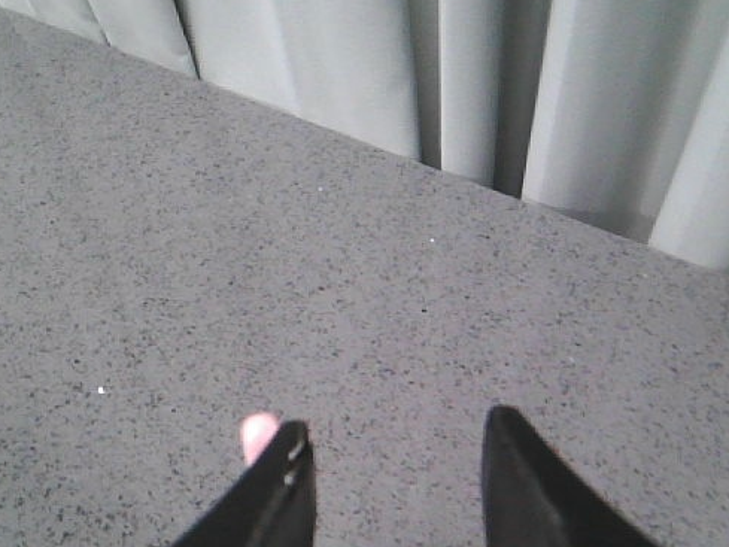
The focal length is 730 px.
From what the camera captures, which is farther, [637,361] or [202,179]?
[202,179]

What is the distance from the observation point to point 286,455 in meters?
0.10

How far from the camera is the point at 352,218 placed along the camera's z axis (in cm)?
45.9

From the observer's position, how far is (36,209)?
18.81 inches

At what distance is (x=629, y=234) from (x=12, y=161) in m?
0.41

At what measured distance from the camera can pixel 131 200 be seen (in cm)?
48.1

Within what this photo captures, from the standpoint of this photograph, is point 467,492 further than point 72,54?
No

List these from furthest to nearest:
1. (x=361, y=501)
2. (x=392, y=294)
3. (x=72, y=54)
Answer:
(x=72, y=54) → (x=392, y=294) → (x=361, y=501)

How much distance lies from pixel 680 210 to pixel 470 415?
0.17m

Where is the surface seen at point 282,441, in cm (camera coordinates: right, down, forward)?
(-1.1, 2.3, 10.2)

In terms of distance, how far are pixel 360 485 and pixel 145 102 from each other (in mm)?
350

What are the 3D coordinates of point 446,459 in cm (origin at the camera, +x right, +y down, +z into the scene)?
(3.9, 8.8, 34.5)

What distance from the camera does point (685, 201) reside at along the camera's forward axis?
0.41 m

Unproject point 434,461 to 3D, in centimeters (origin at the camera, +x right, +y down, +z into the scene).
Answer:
(3.3, 8.8, 34.5)

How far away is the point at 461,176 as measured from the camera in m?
0.49

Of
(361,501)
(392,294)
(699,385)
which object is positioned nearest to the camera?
(361,501)

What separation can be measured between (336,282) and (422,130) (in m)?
0.14

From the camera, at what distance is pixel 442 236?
446 millimetres

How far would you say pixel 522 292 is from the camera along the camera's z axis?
412 mm

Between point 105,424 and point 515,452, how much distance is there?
0.31m

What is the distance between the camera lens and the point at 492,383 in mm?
372

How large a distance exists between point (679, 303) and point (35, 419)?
341 mm

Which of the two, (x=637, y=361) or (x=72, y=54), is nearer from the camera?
(x=637, y=361)
